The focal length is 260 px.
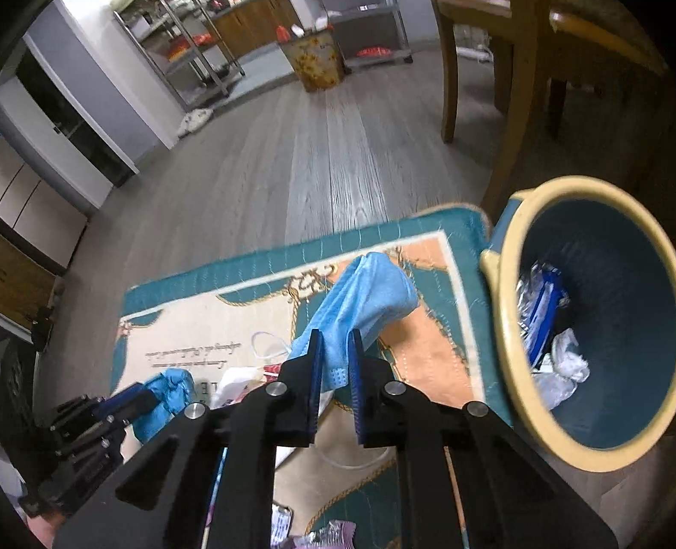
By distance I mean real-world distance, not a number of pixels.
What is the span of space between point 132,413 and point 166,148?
189.1cm

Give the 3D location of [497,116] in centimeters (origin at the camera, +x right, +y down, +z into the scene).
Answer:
(49.7, -49.1, 59.9)

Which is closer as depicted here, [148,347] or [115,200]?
[148,347]

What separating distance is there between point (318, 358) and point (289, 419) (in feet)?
0.108

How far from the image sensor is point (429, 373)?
0.176 metres

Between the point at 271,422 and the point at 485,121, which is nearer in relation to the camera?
the point at 271,422

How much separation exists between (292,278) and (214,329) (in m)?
0.105

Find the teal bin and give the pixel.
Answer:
(630,252)

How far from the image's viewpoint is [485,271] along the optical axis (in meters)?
0.178

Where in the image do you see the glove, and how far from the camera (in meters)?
(170, 394), 0.183 meters

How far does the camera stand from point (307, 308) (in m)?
0.234

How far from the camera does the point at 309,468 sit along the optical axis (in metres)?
0.169

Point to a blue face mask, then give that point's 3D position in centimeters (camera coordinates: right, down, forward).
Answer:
[368, 291], at (1.5, 0.9, 13.3)

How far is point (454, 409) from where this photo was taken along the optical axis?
7.1 centimetres

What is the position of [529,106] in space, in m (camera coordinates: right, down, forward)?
(0.231, -0.202, 0.204)

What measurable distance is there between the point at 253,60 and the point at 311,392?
331.4 centimetres

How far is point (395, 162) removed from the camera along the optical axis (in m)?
0.617

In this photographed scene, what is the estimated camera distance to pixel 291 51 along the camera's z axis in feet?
2.614

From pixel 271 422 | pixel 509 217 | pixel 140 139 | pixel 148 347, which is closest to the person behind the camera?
pixel 271 422

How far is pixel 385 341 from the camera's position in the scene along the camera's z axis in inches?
7.82
